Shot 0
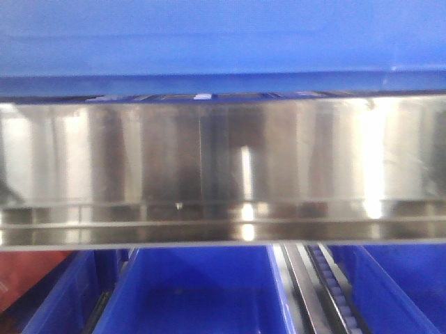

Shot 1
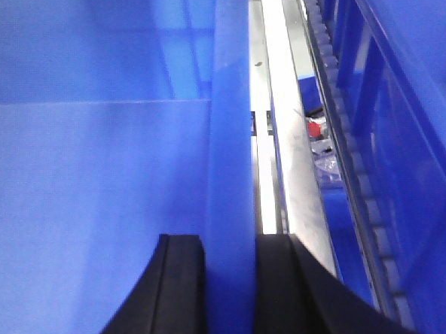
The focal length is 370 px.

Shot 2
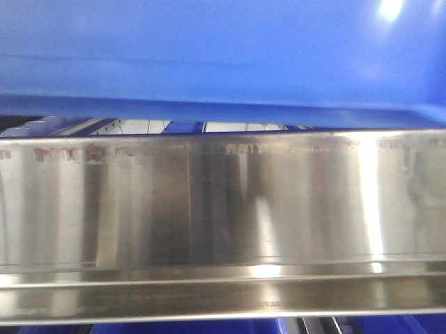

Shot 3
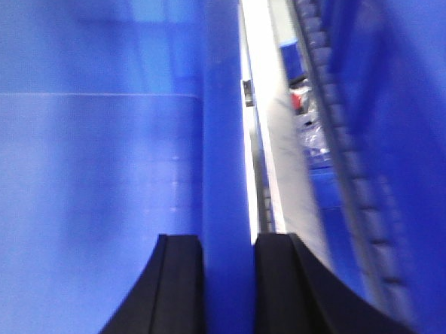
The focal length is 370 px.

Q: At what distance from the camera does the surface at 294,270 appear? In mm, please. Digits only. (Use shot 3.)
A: 92
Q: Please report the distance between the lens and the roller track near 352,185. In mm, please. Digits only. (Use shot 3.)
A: 355
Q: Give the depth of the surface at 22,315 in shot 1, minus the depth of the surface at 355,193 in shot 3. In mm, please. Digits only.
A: -93
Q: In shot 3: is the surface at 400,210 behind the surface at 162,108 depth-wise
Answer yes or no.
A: no
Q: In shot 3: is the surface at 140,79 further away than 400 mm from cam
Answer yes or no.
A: no
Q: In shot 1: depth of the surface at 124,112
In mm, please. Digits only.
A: 328
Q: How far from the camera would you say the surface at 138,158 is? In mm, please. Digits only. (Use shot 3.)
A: 306
